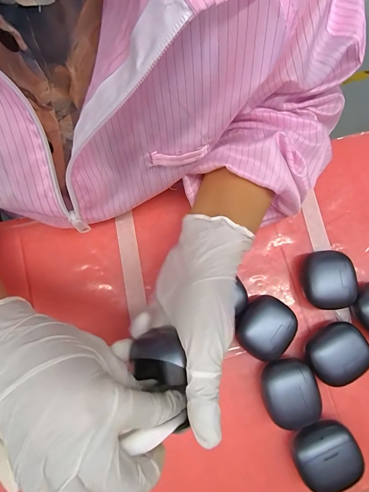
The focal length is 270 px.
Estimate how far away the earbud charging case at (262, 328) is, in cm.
26.3
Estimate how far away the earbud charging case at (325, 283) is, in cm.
27.4
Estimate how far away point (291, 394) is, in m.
0.237
